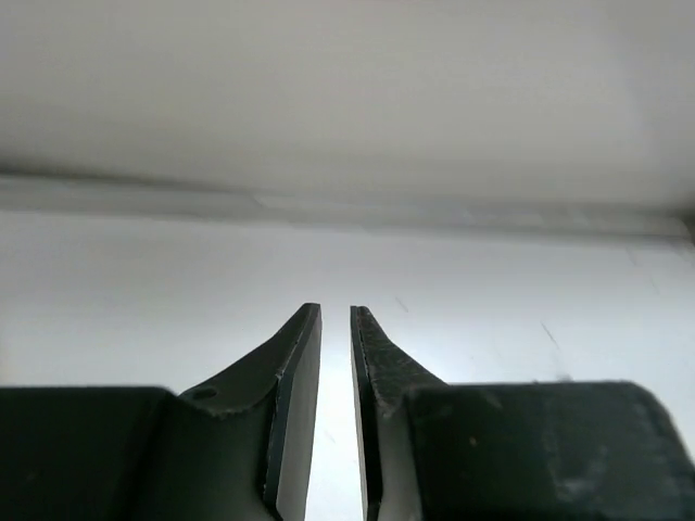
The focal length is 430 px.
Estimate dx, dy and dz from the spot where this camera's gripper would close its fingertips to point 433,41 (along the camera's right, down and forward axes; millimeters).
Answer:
(67, -180, 158)

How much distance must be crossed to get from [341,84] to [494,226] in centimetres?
25.5

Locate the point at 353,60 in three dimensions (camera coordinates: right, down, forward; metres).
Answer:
(0.002, -0.156, 0.320)

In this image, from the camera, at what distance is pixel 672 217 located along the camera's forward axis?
57.3 cm

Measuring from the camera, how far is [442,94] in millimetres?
361

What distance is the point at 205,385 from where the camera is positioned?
7.9 centimetres

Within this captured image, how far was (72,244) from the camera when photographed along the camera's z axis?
1.261 feet

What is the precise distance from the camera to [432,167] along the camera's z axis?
18.40 inches

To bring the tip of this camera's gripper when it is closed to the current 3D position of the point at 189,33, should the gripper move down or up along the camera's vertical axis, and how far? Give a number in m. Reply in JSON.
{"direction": "up", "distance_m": 0.178}

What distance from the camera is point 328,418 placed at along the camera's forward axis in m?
0.364

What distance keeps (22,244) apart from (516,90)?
455 mm

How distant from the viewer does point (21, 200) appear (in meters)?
0.398

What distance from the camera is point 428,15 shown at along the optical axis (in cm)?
28.7

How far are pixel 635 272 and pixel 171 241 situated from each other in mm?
530

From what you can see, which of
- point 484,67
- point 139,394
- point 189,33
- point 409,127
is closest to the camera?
point 139,394

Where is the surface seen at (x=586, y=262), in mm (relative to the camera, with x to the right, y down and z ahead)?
(282, -5, 503)

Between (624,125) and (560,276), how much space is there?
169 mm

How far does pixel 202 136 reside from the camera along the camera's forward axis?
1.301 feet

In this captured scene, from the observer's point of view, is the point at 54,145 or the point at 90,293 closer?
the point at 90,293

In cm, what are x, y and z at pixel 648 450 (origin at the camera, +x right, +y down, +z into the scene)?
(2.2, 1.4, 3.1)

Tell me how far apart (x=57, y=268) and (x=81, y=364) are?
0.093m

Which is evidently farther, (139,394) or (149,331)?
(149,331)

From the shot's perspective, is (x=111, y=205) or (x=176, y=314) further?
(x=111, y=205)

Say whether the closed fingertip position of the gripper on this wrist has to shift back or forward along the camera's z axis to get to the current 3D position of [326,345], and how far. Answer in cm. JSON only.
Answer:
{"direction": "forward", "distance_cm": 24.2}

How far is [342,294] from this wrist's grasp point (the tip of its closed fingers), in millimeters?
268

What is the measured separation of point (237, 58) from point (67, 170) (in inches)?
9.83

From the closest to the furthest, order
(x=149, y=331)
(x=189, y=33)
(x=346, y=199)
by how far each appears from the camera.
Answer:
(x=189, y=33) → (x=149, y=331) → (x=346, y=199)
